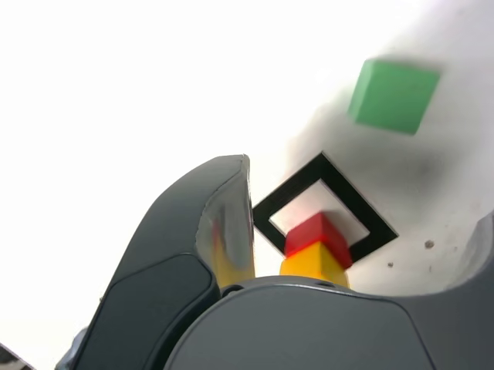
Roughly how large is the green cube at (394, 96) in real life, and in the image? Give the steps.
Physical span: about 4.8 cm
Edge pixels: (355, 88), (427, 103)
Span in the image = sqrt((427 - 355)^2 + (103 - 88)^2) = 74 px
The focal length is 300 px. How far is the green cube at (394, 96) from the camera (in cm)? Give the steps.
Depth = focal length * physical span / span in the image = 300 * 4.8 / 74 = 19.5 cm
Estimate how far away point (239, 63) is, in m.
0.235
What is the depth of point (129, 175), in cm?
29.7
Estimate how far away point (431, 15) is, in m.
0.199
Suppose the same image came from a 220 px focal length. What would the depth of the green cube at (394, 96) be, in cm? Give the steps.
Depth = focal length * physical span / span in the image = 220 * 4.8 / 74 = 14.3 cm
